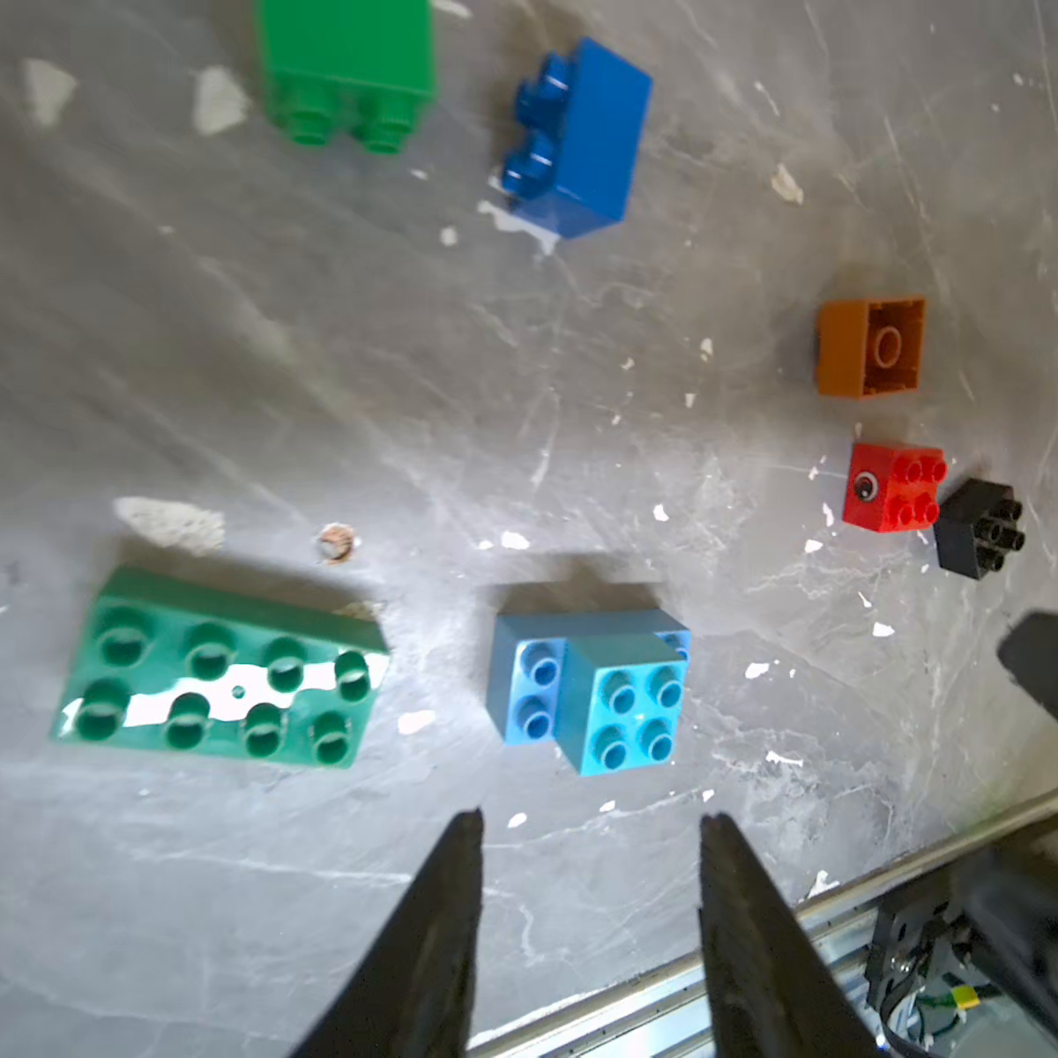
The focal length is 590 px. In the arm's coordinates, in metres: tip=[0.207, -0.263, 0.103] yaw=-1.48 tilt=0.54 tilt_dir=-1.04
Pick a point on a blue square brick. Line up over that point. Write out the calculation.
Blue square brick: pixel (581, 112)
Spot straight below the gripper: (431, 620)
Error right in the picture ≈ 0.034 m
Error up in the picture ≈ 0.122 m
Picture right, in the arm's axes = (cos(yaw), sin(yaw)) = (cos(-1.48), sin(-1.48)) = (0.091, -0.996)
Picture up, in the arm's axes = (-sin(yaw), cos(yaw)) = (0.996, 0.091)
Move = error right * picture right + error up * picture up = 0.034 * (0.091, -0.996) + 0.122 * (0.996, 0.091) = (0.125, -0.023) m
New position = tip + move = (0.207, -0.263) + (0.125, -0.023) = (0.332, -0.286) m
Length of the move = sqrt(0.125^2 + (-0.023)^2) = 0.127 m
Already lined up (within 0.02 m)? 0.127 >= 0.02, so no
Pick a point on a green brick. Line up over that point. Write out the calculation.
Green brick: pixel (204, 670)
Spot straight below the gripper: (431, 620)
Error right in the picture ≈ -0.055 m
Error up in the picture ≈ 0.009 m (as if seen from straight overhead; perspective puts the point's pixel below the landing spot)
Picture right, in the arm's axes = (cos(yaw), sin(yaw)) = (cos(-1.48), sin(-1.48)) = (0.091, -0.996)
Picture up, in the arm's axes = (-sin(yaw), cos(yaw)) = (0.996, 0.091)
Move = error right * picture right + error up * picture up = -0.055 * (0.091, -0.996) + 0.009 * (0.996, 0.091) = (0.004, 0.056) m
New position = tip + move = (0.207, -0.263) + (0.004, 0.056) = (0.211, -0.207) m
Length of the move = sqrt(0.004^2 + 0.056^2) = 0.056 m
Already lined up (within 0.02 m)? 0.056 >= 0.02, so no
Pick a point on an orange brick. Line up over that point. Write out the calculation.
Orange brick: pixel (869, 332)
Spot straight below the gripper: (431, 620)
Error right in the picture ≈ 0.157 m
Error up in the picture ≈ 0.078 m
Picture right, in the arm's axes = (cos(yaw), sin(yaw)) = (cos(-1.48), sin(-1.48)) = (0.091, -0.996)
Picture up, in the arm's axes = (-sin(yaw), cos(yaw)) = (0.996, 0.091)
Move = error right * picture right + error up * picture up = 0.157 * (0.091, -0.996) + 0.078 * (0.996, 0.091) = (0.092, -0.149) m
New position = tip + move = (0.207, -0.263) + (0.092, -0.149) = (0.299, -0.412) m
Length of the move = sqrt(0.092^2 + (-0.149)^2) = 0.175 m
Already lined up (within 0.02 m)? 0.175 >= 0.02, so no
